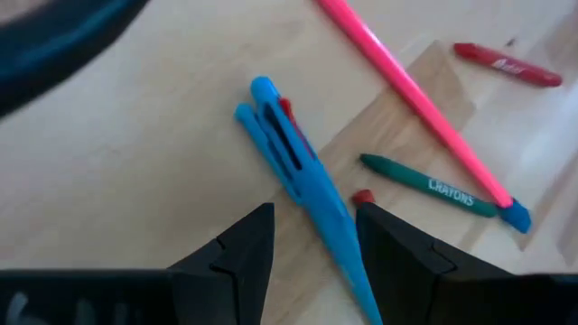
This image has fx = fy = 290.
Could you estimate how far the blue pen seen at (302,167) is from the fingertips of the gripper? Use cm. 2
